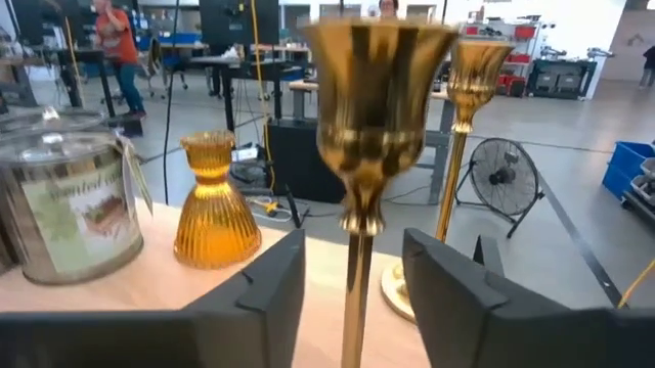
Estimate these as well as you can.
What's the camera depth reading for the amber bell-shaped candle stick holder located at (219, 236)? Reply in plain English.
As far as I can tell, the amber bell-shaped candle stick holder located at (219, 236) is 251 millimetres from the camera.

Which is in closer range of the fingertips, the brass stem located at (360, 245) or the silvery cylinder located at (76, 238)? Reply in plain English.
The hand is nearer to either the brass stem located at (360, 245) or the silvery cylinder located at (76, 238), and that one is the brass stem.

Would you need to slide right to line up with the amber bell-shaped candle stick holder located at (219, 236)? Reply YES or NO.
NO.

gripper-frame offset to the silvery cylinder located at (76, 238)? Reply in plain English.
The fingertips will meet the silvery cylinder located at (76, 238) after a gripper-frame move of 173 millimetres to the left, 52 millimetres down and 92 millimetres forward.

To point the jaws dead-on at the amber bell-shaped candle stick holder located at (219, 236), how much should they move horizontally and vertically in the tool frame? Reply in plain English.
To line the gripper up with the amber bell-shaped candle stick holder located at (219, 236) in its own frame, it should move 91 millimetres to the left and 68 millimetres down.

